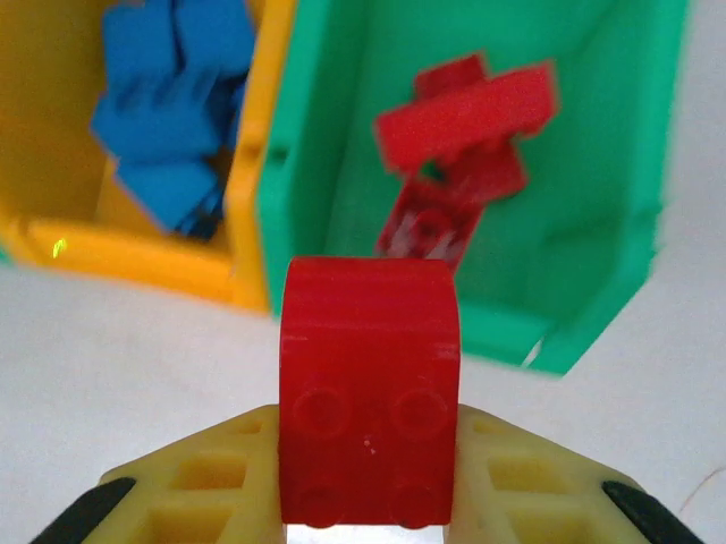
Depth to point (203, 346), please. 8.8 inches
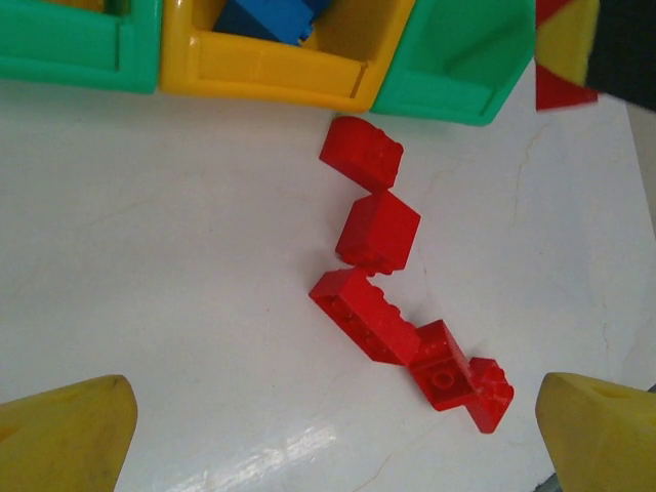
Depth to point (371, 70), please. 8.8 inches
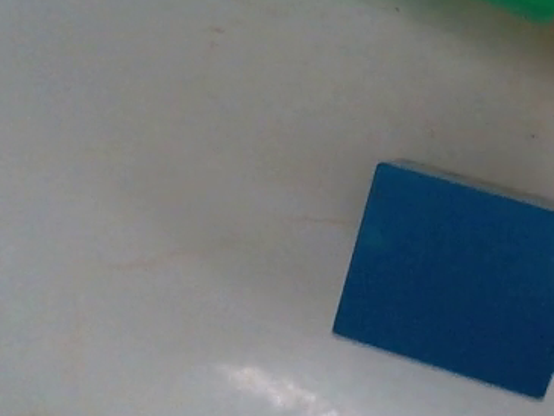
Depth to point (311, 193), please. 5.3 inches
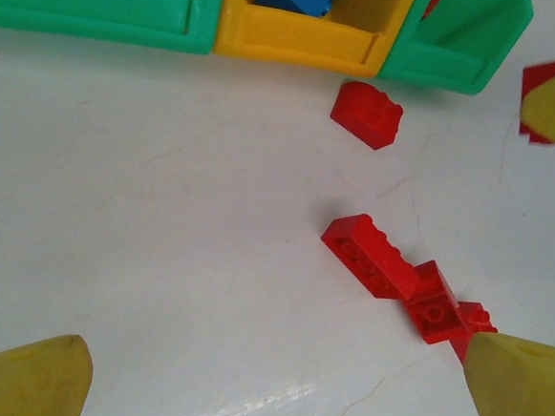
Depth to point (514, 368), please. 3.0 inches
